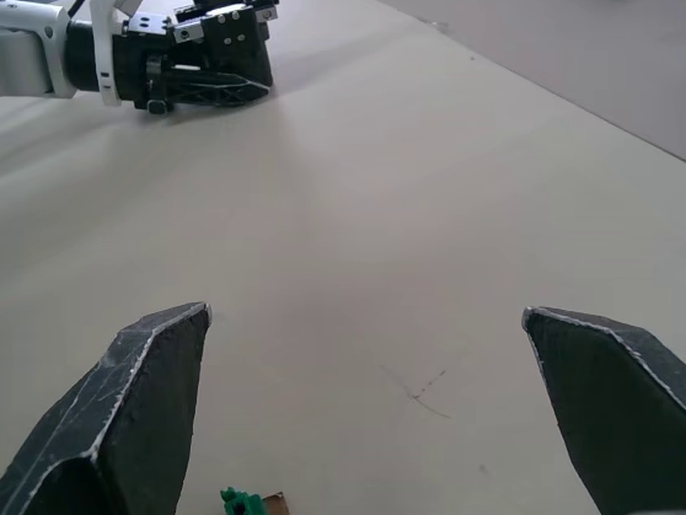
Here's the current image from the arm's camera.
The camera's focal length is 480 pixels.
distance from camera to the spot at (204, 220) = 295 millimeters
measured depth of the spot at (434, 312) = 234 millimeters
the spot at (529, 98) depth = 358 millimeters
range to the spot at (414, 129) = 342 millimeters
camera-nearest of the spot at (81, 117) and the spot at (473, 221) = the spot at (473, 221)
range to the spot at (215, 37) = 355 millimeters
